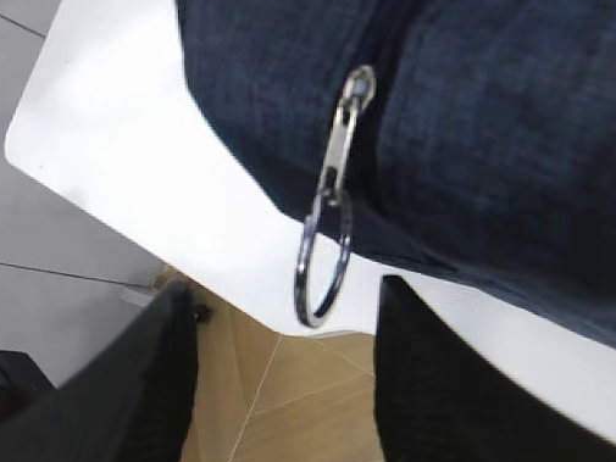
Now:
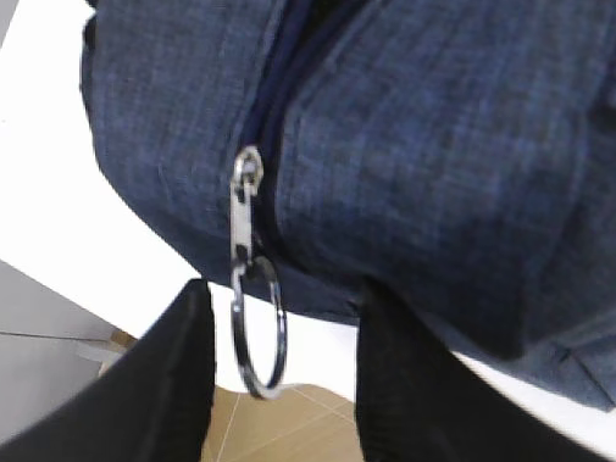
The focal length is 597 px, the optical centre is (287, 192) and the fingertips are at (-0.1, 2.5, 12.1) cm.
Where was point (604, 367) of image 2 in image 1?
out of view
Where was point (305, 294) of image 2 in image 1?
[377, 237]
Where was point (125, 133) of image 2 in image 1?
[220, 50]
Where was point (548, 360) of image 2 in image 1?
out of view
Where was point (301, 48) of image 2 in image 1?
out of view
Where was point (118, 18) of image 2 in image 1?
out of view
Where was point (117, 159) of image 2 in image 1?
[209, 77]
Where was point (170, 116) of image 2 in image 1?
[272, 34]
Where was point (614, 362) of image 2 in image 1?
out of view
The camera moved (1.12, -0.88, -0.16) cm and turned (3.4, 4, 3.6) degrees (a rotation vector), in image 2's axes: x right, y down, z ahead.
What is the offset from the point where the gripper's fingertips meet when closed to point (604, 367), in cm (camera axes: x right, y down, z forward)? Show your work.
Match in image 1: out of view, so can't triangulate
Depth ≈ 16.3 cm
Right of the camera = (x - centre x) * depth / focal length = (604 - 287) * 16.3 / 597 = 8.7 cm
Down from the camera = (y - centre y) * depth / focal length = (367 - 192) * 16.3 / 597 = 4.8 cm
Offset = (right, down, depth) - fingertips = (8.7, 4.8, 16.3) - (-0.1, 2.5, 12.1) = (8.8, 2.3, 4.2) cm
Between the fingers? no
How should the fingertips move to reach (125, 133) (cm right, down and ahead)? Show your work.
Match in image 1: (220, 50)
Lens distortion: small
Without the rotation = (220, 50) rotated by (-3.4, -4, -3.6) degrees = (171, 91)
Parallax in x = 171 - 125 = 46 px
Pixels from centre = 171 - 287 = -116 px
Depth = (focal length * move right - pixels from centre * move ahead) / parallax = (597 * 1.12 - (-116) * (-0.16)) / 46 = (668.64 - 18.56) / 46 = 650.08 / 46 = 14.1 cm
Right of the camera = (x - centre x) * depth / focal length = (125 - 287) * 14.1 / 597 = -3.8 cm
Down from the camera = (y - centre y) * depth / focal length = (133 - 192) * 14.1 / 597 = -1.4 cm
Offset = (right, down, depth) - fingertips = (-3.8, -1.4, 14.1) - (-0.1, 2.5, 12.1) = (-3.7, -3.9, 2.0) cm
Between the fingers? no
